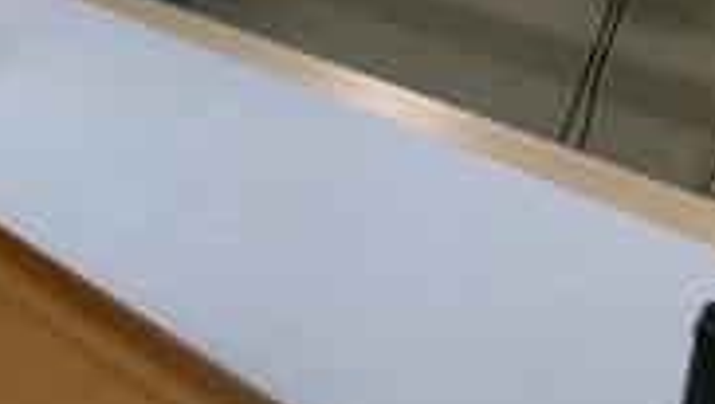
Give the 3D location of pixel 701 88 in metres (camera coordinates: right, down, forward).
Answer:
(0.496, -0.164, 1.402)

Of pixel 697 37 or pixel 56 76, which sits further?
pixel 697 37

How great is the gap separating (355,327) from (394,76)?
4.415 ft

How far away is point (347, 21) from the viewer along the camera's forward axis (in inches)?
63.85

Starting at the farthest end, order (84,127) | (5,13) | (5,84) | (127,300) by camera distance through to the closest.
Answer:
1. (5,13)
2. (5,84)
3. (84,127)
4. (127,300)

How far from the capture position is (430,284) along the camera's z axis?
13.09 inches

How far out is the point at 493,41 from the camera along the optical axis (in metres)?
1.51

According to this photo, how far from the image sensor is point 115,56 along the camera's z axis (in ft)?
1.59

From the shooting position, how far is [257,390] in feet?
0.80

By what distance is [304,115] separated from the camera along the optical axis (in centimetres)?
45.3

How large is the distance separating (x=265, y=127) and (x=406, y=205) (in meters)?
0.09

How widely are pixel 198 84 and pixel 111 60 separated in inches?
2.19

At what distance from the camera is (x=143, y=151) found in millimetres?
388

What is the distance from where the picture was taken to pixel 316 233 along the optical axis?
13.78 inches

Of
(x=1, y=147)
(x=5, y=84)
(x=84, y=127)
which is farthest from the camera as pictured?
(x=5, y=84)

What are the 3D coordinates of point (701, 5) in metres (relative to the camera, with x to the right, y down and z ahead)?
(0.478, -0.277, 1.362)

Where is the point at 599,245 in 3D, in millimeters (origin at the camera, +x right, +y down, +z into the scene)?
(99, 19, 385)

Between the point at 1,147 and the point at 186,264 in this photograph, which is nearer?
the point at 186,264

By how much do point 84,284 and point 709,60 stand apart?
50.41 inches

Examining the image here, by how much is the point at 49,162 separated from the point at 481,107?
4.108 ft

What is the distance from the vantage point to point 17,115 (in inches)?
15.56

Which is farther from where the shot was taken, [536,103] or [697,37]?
[536,103]

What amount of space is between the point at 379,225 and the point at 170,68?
0.18 metres
